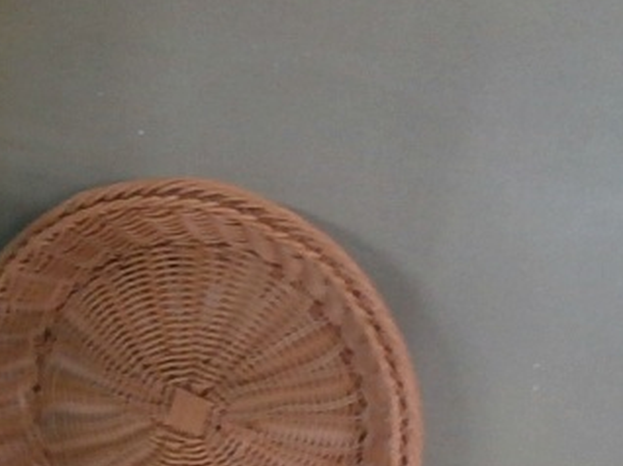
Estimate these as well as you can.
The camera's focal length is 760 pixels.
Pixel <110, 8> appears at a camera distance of 48.8 centimetres.
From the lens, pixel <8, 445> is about 47.6 centimetres away.
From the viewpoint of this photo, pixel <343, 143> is 47.1 centimetres away.
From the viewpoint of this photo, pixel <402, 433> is 41.5 centimetres away.
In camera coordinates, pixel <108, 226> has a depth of 45.1 centimetres.
